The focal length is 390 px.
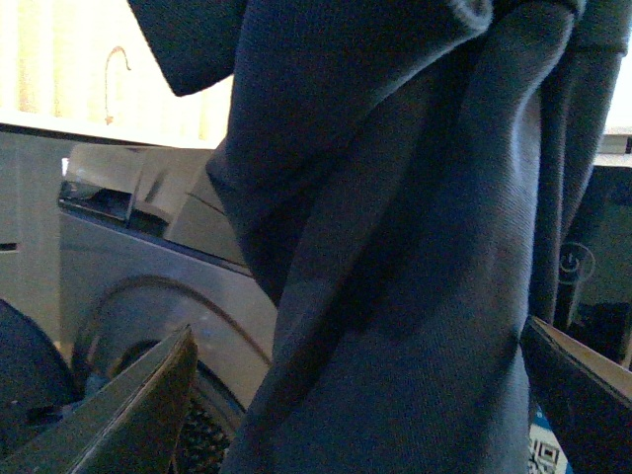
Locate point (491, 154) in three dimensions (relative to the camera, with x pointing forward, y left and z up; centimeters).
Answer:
(9.4, -4.2, 2.1)

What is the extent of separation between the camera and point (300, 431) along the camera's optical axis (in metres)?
0.115

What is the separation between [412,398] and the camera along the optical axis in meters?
0.095

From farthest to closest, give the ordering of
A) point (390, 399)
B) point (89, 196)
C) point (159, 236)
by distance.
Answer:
point (89, 196), point (159, 236), point (390, 399)

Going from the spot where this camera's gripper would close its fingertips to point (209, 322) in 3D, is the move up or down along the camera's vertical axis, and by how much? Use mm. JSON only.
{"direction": "down", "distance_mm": 51}

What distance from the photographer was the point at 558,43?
0.298 feet

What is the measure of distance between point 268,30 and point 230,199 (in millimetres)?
64

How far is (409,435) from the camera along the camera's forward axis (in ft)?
0.306

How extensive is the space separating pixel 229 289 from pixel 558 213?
0.892 ft

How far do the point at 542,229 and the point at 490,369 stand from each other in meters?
0.043

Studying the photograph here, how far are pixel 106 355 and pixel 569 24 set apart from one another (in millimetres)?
547

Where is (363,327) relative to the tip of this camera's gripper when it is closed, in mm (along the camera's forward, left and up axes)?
(12, -6, -2)

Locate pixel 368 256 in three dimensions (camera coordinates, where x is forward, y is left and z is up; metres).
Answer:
(0.108, -0.014, -0.004)

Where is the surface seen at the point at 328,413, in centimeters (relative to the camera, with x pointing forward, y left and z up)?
(11.1, -0.3, -4.8)

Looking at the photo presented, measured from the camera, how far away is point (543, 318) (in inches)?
4.47

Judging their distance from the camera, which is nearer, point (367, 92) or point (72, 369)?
point (367, 92)

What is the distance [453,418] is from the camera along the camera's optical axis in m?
0.092

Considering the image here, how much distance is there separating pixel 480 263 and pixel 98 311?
1.661 feet

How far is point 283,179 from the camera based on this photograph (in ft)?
0.393

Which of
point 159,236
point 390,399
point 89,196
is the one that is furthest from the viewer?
point 89,196

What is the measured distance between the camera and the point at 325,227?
0.113 m

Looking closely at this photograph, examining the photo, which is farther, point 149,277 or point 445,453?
point 149,277

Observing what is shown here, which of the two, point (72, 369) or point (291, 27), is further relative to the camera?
point (72, 369)

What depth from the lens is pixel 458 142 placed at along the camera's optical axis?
3.91 inches

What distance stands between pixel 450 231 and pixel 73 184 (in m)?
0.556

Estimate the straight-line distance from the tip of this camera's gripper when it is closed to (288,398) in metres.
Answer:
0.033

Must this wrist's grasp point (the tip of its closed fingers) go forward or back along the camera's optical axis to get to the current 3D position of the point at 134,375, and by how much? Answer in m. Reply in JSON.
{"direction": "back", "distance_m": 0.024}
